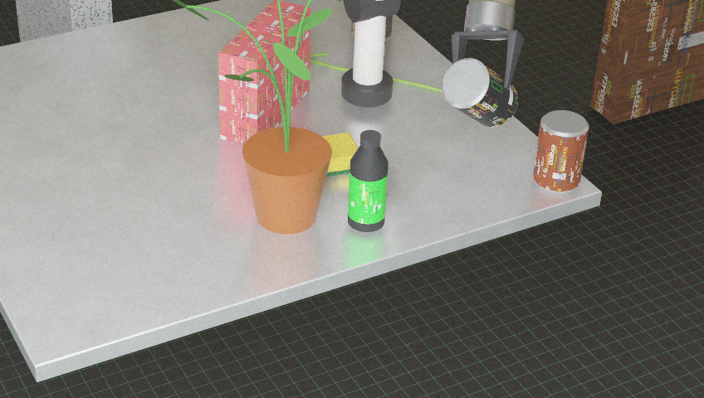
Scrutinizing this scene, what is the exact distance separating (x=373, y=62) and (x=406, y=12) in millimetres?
2361

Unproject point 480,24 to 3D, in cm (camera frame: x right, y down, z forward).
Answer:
(18.4, -25.0, 198.8)

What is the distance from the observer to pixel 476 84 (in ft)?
6.388

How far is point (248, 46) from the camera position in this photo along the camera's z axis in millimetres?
2174

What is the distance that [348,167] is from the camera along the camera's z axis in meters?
2.173

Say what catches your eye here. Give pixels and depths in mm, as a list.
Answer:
- can [479,92]: 1942 mm

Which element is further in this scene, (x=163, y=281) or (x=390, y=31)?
(x=390, y=31)

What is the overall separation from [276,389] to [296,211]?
1.193 meters

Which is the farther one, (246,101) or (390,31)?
(390,31)

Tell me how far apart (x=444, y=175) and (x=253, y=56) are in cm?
35.2

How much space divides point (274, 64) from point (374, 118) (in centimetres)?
21.3

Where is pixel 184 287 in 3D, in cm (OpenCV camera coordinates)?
(-23.3, 12.3, 193.7)

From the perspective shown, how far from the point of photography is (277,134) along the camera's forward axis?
80.67 inches

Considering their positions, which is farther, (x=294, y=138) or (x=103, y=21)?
(x=103, y=21)

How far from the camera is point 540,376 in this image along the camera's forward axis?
319.9 cm

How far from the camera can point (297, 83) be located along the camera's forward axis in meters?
2.317

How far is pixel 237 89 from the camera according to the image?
85.75 inches

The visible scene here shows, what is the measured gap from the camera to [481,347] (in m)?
3.273
